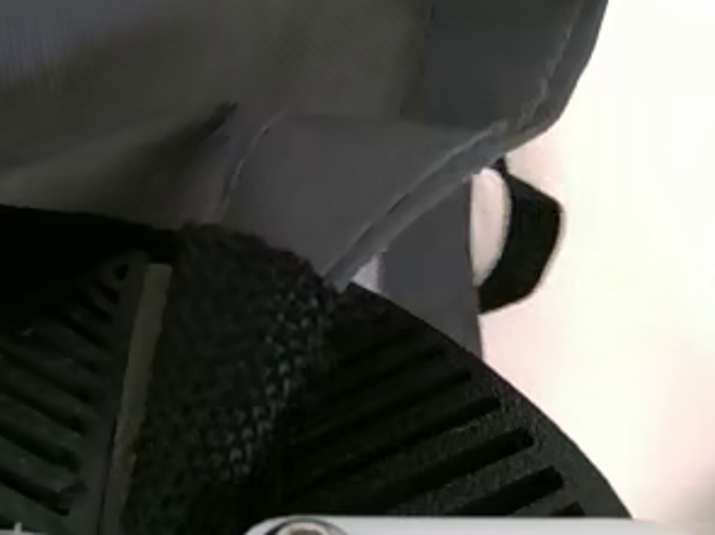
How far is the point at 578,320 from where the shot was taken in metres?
0.411

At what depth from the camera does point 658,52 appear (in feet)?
1.471

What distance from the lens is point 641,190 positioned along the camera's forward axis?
1.420 ft

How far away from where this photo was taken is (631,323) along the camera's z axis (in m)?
0.420

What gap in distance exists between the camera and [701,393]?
0.427m

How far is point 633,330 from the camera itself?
1.378ft

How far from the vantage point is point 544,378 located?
0.401 meters

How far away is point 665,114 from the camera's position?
44.4 cm

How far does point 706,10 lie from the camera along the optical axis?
1.517 feet
